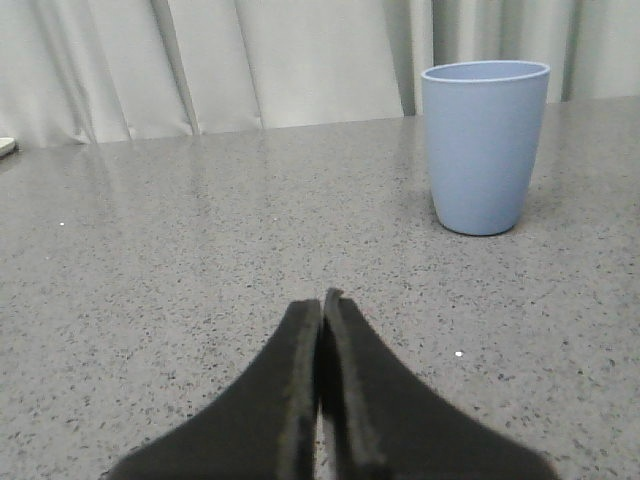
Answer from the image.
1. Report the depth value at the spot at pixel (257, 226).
Around 382mm.
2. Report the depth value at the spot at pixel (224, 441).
Around 62mm.
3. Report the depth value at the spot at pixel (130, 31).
Around 618mm.
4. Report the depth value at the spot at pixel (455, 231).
Around 344mm.
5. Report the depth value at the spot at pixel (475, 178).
Around 312mm.
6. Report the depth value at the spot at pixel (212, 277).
Around 315mm.
